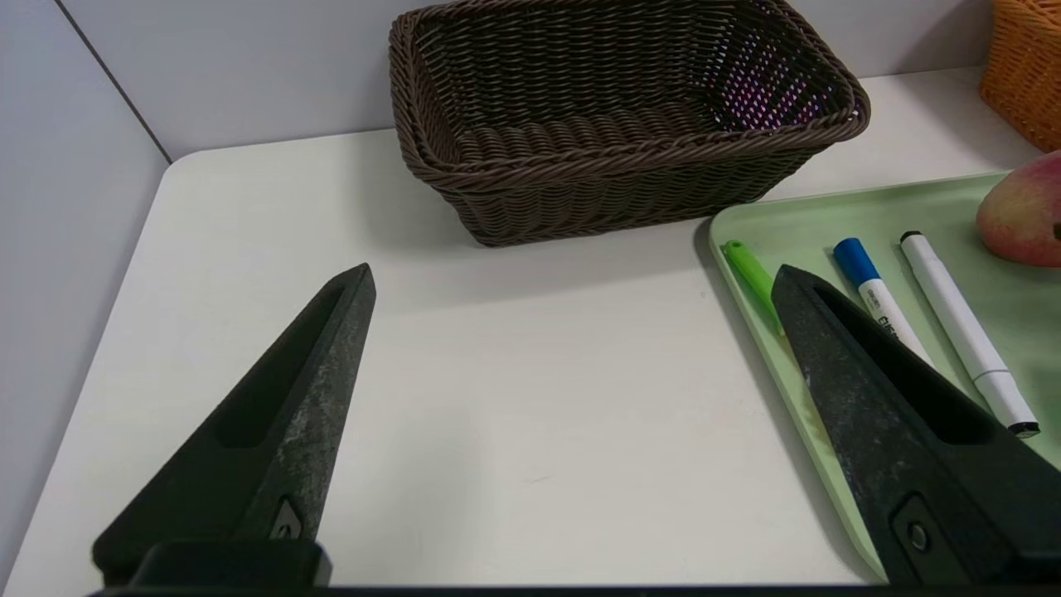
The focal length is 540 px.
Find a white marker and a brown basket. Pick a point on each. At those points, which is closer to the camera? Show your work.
White marker: at (989, 371), depth ≈ 30.8 cm
Brown basket: at (602, 114), depth ≈ 47.8 cm
Compare the depths: 30.8 < 47.8
Closer to the camera: white marker
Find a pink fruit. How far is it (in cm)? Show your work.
Position in the image: (1018, 218)
Edges: (1018, 169), (1018, 261)
Span in pixels = 261 - 169 = 92 px
Real span ≈ 6.1 cm
Depth = focal length × real span / span in pixels = 540 × 6.1 / 92 = 35.8 cm
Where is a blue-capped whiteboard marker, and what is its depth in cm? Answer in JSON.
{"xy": [849, 254], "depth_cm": 36.7}
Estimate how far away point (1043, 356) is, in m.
0.329
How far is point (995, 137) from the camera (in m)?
0.466
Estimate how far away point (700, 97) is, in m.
0.483
